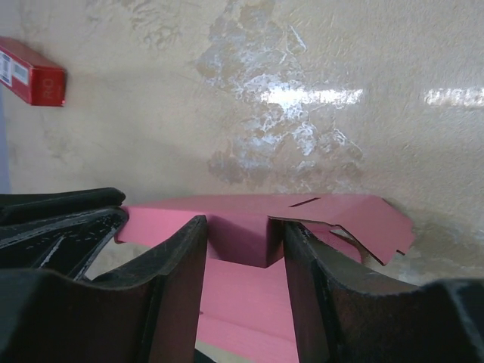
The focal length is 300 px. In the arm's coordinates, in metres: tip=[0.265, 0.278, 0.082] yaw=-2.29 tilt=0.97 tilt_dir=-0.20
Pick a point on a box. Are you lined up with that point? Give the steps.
Box: pixel (29, 75)
Going straight down, the gripper lands at: (245, 221)
Error right in the image ≈ -0.334 m
Error up in the image ≈ 0.134 m
Image right, in the arm's axes = (cos(yaw), sin(yaw)) = (cos(-2.29), sin(-2.29)) = (-0.659, -0.752)
Image up, in the arm's axes = (-sin(yaw), cos(yaw)) = (0.752, -0.659)
Move = error right · image right + error up · image up = -0.334 · (-0.659, -0.752) + 0.134 · (0.752, -0.659) = (0.321, 0.163) m
Goal = tip + move = (0.265, 0.278) + (0.321, 0.163) = (0.586, 0.441) m
Length of the move = √(0.321² + 0.163²) = 0.360 m
Lined up (within 0.02 m)? 0.360 ≥ 0.02, so no
